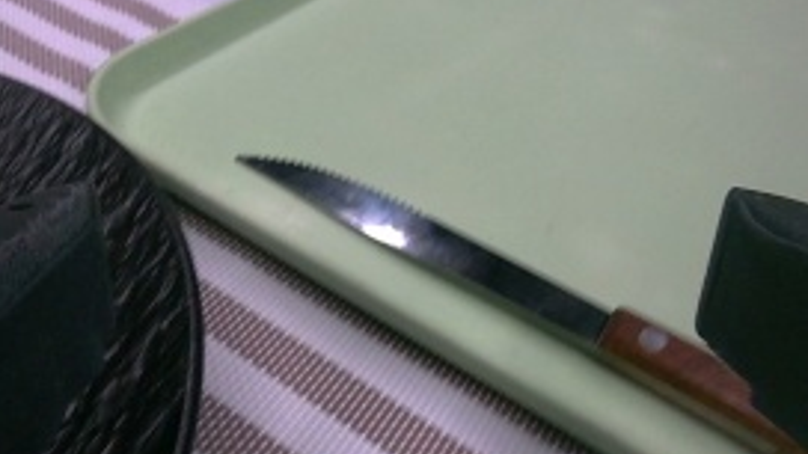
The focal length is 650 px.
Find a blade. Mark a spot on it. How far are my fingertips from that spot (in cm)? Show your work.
Where the fingertips would meet: pixel (388, 209), depth ~ 10.8 cm
Blade: pixel (360, 206), depth ~ 17.7 cm
Ahead = object depth - fingertip depth = 17.7 - 10.8 = 6.9 cm
Right of the fingertips ~ -0.4 cm
Down from the fingertips ~ -0.4 cm
Straight-line distance = sqrt(ahead**2 + right**2 + down**2) = sqrt(6.9**2 + (-0.4)**2 + (-0.4)**2) = 6.9 cm
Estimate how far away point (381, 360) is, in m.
0.15
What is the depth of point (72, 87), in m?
0.21
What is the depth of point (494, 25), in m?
0.27
